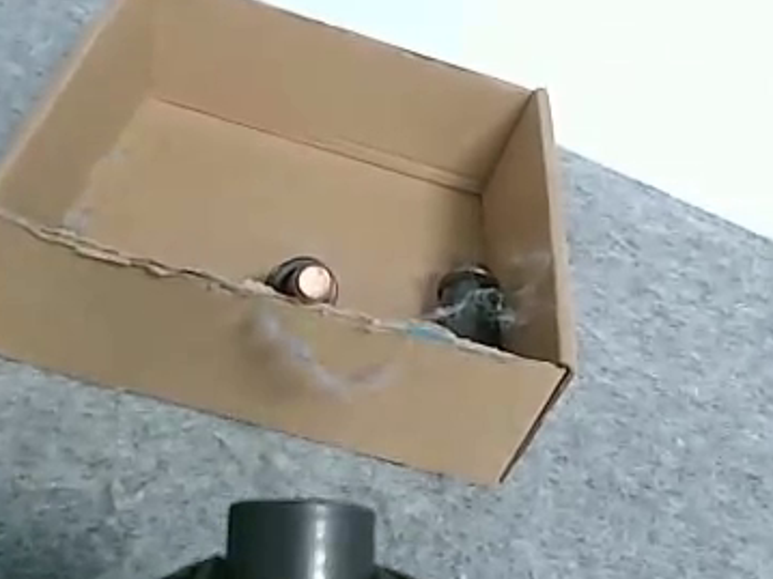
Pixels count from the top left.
[INFO] the cardboard box width across (mm): 149
[INFO] the cardboard box z-depth (mm): 361
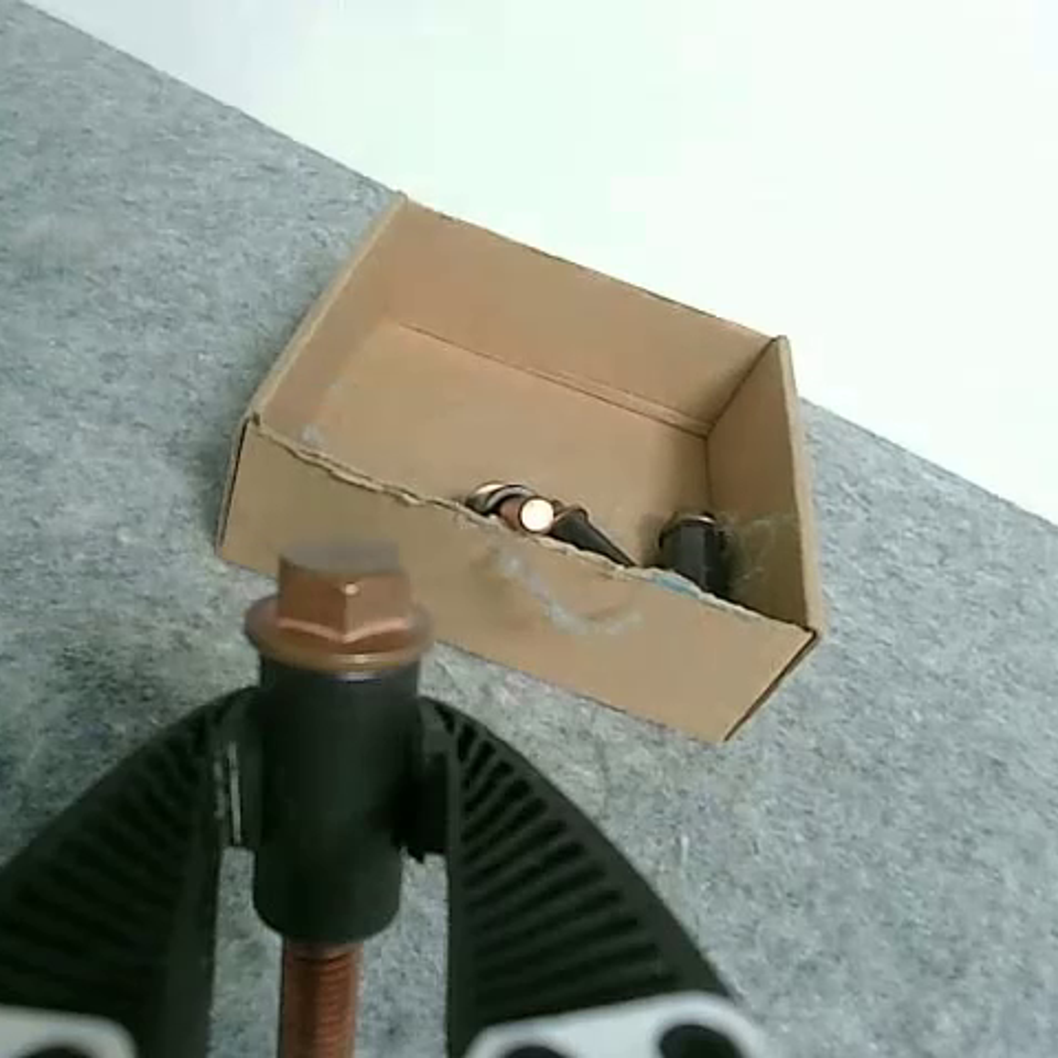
[INFO] the box width across (mm): 151
[INFO] the box z-depth (mm): 380
